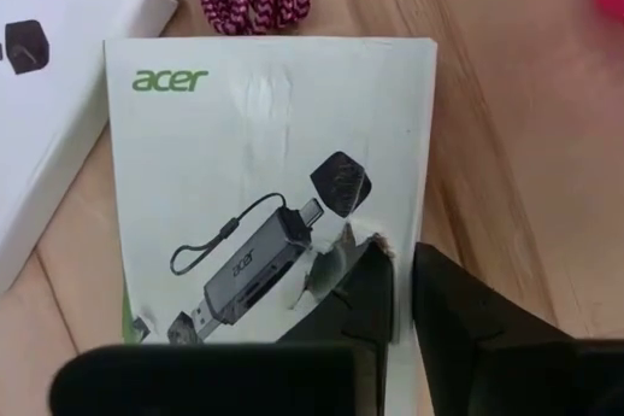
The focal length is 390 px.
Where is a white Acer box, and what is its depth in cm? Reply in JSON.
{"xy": [271, 127], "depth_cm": 9.7}
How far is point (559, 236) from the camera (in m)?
0.11
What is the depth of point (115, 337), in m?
0.13
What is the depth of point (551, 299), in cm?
11.3
